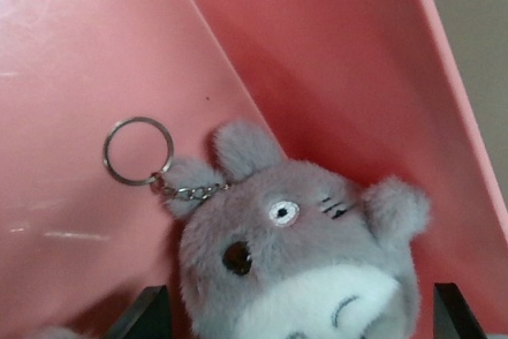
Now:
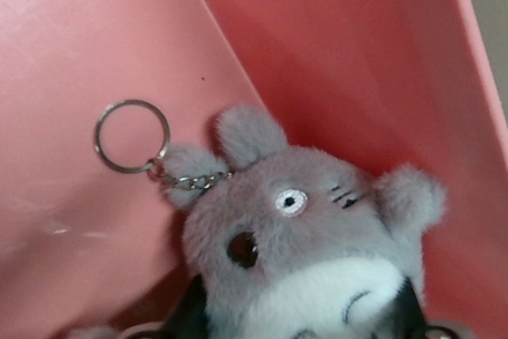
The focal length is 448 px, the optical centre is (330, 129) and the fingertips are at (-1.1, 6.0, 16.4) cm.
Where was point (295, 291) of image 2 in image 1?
[287, 297]
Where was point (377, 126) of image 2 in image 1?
[365, 140]
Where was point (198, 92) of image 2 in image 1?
[199, 109]
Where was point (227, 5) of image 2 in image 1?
[226, 24]
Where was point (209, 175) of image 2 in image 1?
[206, 187]
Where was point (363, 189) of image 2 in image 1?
[352, 200]
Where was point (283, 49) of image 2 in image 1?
[278, 66]
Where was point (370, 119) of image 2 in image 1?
[359, 134]
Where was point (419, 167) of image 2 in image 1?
[404, 179]
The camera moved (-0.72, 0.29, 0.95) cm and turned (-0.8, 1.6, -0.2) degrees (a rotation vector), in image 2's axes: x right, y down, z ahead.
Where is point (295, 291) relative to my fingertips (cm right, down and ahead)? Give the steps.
Match in image 1: (287, 297)
Lens distortion: small
Without the rotation = (287, 297) rotated by (0.8, -1.6, 0.2) degrees = (274, 290)
Shift in x = 274 - 295 = -21 px
Pixels from centre = 274 - 330 = -56 px
Depth = (focal length × move right - pixels from centre × move ahead) / shift = (448 × (-0.72) - (-56) × 0.95) / (-21) = (-322.56 - (-53.2)) / (-21) = -269.36 / (-21) = 12.8 cm
Right of the camera = (x - centre x) × depth / focal length = (295 - 330) × 12.8 / 448 = -1.0 cm
Down from the camera = (y - centre y) × depth / focal length = (291 - 129) × 12.8 / 448 = 4.6 cm
From the fingertips = (right, down, depth) - fingertips = (-1.0, 4.6, 12.8) - (-1.1, 6.0, 16.4) = (0.1, -1.4, -3.6) cm
Would the fingertips close on that exact spot? maybe
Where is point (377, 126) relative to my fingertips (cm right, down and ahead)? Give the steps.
Match in image 1: (365, 140)
Lens distortion: small
Without the rotation = (365, 140) rotated by (0.8, -1.6, 0.2) degrees = (352, 134)
Shift in x = 352 - 377 = -25 px
Pixels from centre = 352 - 330 = 22 px
Depth = (focal length × move right - pixels from centre × move ahead) / shift = (448 × (-0.72) - 22 × 0.95) / (-25) = (-322.56 - 20.9) / (-25) = -343.46 / (-25) = 13.7 cm
Right of the camera = (x - centre x) × depth / focal length = (377 - 330) × 13.7 / 448 = 1.4 cm
Down from the camera = (y - centre y) × depth / focal length = (126 - 129) × 13.7 / 448 = -0.1 cm
From the fingertips = (right, down, depth) - fingertips = (1.4, -0.1, 13.7) - (-1.1, 6.0, 16.4) = (2.5, -6.1, -2.7) cm
Would the fingertips close on that exact spot? no
